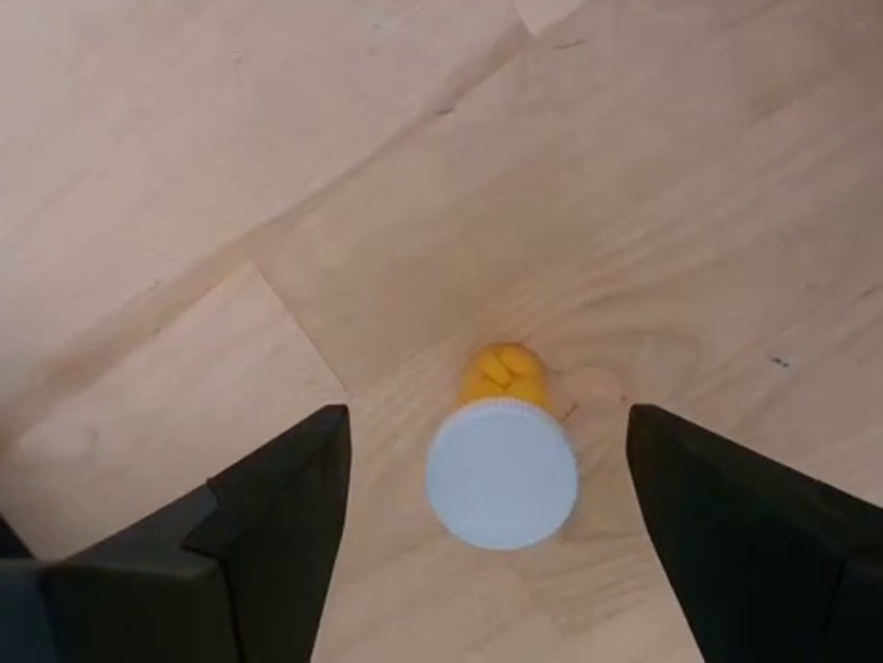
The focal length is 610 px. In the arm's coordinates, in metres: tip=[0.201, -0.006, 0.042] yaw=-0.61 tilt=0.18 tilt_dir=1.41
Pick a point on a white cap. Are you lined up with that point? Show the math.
White cap: pixel (503, 477)
Spot straight below the gripper: (486, 436)
Offset right in the image: about 0.002 m
Offset up in the image: about -0.003 m
Image right, in the arm's axes = (cos(yaw), sin(yaw)) = (cos(-0.61), sin(-0.61)) = (0.820, -0.573)
Image up, in the arm's axes = (-sin(yaw), cos(yaw)) = (0.573, 0.820)
Move = offset right * image right + offset up * image up = 0.002 * (0.820, -0.573) + (-0.003) * (0.573, 0.820) = (0.000, -0.004) m
Target = tip + move = (0.201, -0.006) + (0.000, -0.004) = (0.201, -0.010) m
Length of the move = sqrt(0.000^2 + (-0.004)^2) = 0.004 m
Lined up (within 0.02 m)? 0.004 < 0.02, so yes
